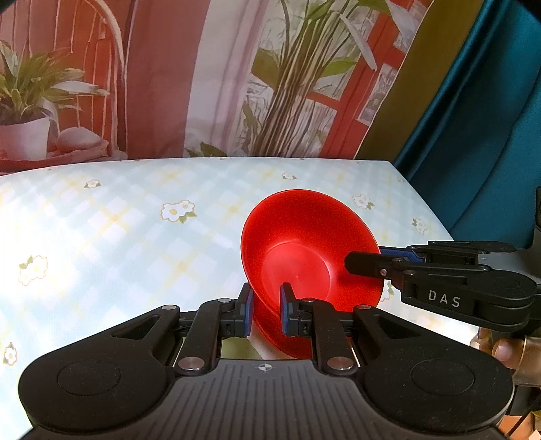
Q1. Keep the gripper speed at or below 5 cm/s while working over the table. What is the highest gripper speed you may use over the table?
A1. 5 cm/s

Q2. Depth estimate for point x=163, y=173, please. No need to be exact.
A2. 31 centimetres.

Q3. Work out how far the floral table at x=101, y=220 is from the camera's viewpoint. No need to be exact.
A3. 23 centimetres.

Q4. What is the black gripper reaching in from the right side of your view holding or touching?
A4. a red cup

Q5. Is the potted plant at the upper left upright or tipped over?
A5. upright

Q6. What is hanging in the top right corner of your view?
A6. a teal curtain

